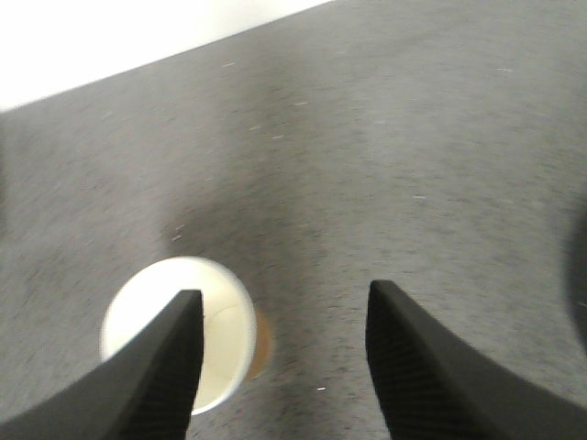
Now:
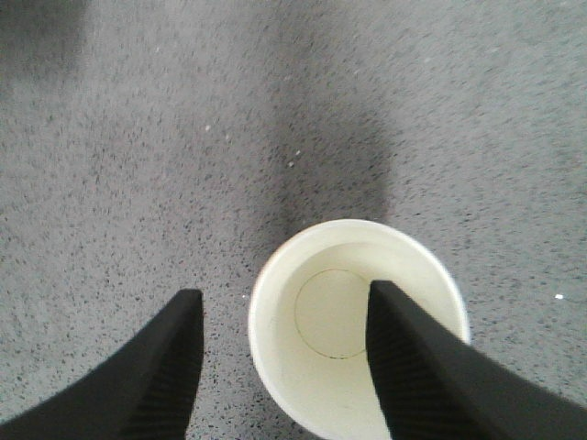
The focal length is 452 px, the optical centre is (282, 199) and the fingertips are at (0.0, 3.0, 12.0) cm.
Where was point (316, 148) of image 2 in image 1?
[193, 219]
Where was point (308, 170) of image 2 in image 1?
[191, 237]
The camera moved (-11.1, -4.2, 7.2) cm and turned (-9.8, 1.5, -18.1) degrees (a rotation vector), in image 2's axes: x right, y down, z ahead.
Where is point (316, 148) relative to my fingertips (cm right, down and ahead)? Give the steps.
Same point in image 1: (193, 219)
Lens distortion: small
With the camera's turn undone = (193, 219) rotated by (9.8, -1.5, 18.1) degrees = (190, 111)
Parallax in x = 190 - 316 = -126 px
Pixels from centre = 190 - 282 = -92 px
Depth = (focal length * move right - pixels from centre * move ahead) / parallax = (452 * (-11.1) - (-92) * 7.2) / (-126) = (-5017.2 - (-662.4)) / (-126) = -4354.8 / (-126) = 34.6 cm
Right of the camera = (x - centre x) * depth / focal length = (316 - 282) * 34.6 / 452 = 2.6 cm
Down from the camera = (y - centre y) * depth / focal length = (148 - 199) * 34.6 / 452 = -3.9 cm
From the fingertips = (right, down, depth) - fingertips = (2.6, -3.9, 34.6) - (0.0, 3.0, 12.0) = (2.6, -6.9, 22.6) cm
Between the fingers? no
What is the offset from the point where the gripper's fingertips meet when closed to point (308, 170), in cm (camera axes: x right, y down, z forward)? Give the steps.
Same point in image 1: (191, 237)
Lens distortion: small
With the camera's turn undone = (191, 237) rotated by (9.8, -1.5, 18.1) degrees = (183, 128)
Parallax in x = 183 - 308 = -125 px
Pixels from centre = 183 - 282 = -99 px
Depth = (focal length * move right - pixels from centre * move ahead) / parallax = (452 * (-11.1) - (-99) * 7.2) / (-125) = (-5017.2 - (-712.8)) / (-125) = -4304.4 / (-125) = 34.4 cm
Right of the camera = (x - centre x) * depth / focal length = (308 - 282) * 34.4 / 452 = 2.0 cm
Down from the camera = (y - centre y) * depth / focal length = (170 - 199) * 34.4 / 452 = -2.2 cm
From the fingertips = (right, down, depth) - fingertips = (2.0, -2.2, 34.4) - (0.0, 3.0, 12.0) = (2.0, -5.2, 22.4) cm
Between the fingers? no
